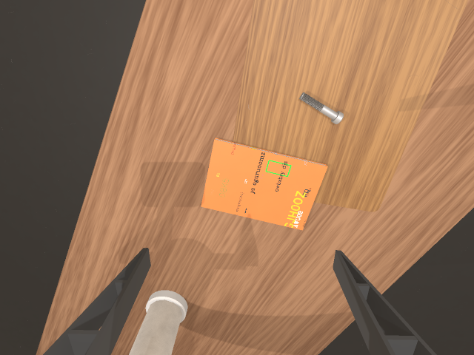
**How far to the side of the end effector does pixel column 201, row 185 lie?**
left by 7.2 centimetres

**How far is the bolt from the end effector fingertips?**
around 32.1 centimetres

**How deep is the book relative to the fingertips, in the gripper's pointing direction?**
around 31.0 centimetres

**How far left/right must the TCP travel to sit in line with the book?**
right by 3.4 centimetres

